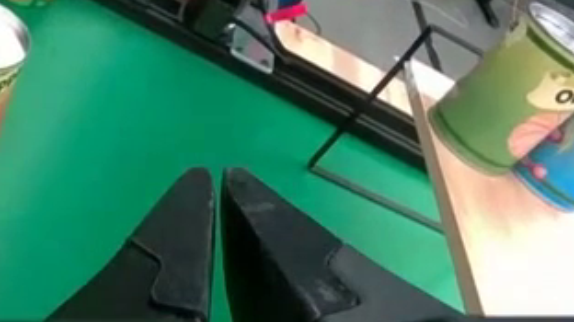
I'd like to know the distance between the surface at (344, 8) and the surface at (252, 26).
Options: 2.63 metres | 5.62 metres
2.63 metres
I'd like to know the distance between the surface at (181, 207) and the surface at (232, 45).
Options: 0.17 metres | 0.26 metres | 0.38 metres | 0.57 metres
0.57 metres
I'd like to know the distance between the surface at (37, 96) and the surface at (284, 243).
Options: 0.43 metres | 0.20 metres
0.43 metres
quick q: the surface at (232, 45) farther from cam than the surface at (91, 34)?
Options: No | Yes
Yes
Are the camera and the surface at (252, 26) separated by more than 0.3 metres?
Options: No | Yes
Yes
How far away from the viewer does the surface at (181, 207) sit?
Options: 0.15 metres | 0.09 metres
0.09 metres
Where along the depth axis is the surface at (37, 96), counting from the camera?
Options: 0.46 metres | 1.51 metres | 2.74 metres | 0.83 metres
0.46 metres
